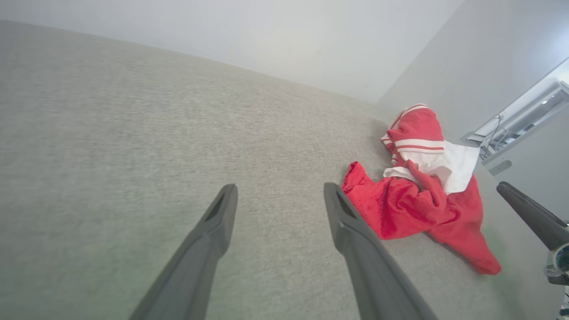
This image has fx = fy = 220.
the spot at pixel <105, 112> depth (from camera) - 7 inches.
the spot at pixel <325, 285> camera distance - 7 inches.
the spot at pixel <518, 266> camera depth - 13 inches.
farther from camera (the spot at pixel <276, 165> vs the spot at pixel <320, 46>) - The spot at pixel <320, 46>.
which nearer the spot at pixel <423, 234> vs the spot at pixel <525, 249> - The spot at pixel <423, 234>.
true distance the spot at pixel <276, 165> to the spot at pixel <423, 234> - 8 inches.
